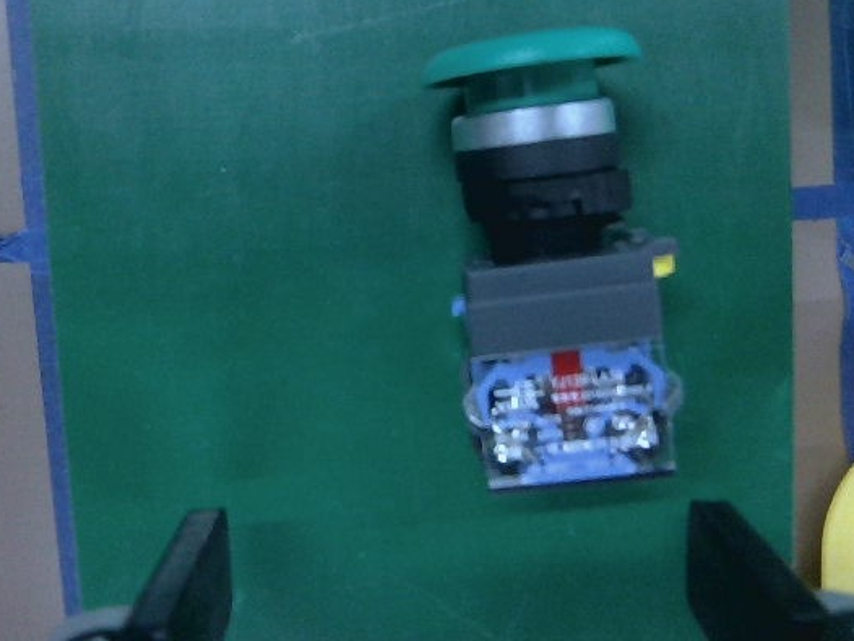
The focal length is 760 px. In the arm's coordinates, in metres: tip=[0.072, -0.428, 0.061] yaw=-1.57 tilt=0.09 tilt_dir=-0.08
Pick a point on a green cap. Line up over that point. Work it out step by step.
Green cap: pixel (530, 68)
Going straight down, the gripper lands at: (453, 523)
Error right in the image ≈ 0.013 m
Error up in the image ≈ 0.089 m
Image right, in the arm's axes = (cos(yaw), sin(yaw)) = (cos(-1.57), sin(-1.57)) = (0.001, -1.000)
Image up, in the arm's axes = (-sin(yaw), cos(yaw)) = (1.000, 0.001)
Move = error right · image right + error up · image up = 0.013 · (0.001, -1.000) + 0.089 · (1.000, 0.001) = (0.089, -0.013) m
Target = tip + move = (0.072, -0.428) + (0.089, -0.013) = (0.161, -0.441) m
Distance to move = √(0.089² + (-0.013)²) = 0.090 m
Lined up to begin with (within 0.02 m)? 0.090 ≥ 0.02, so no
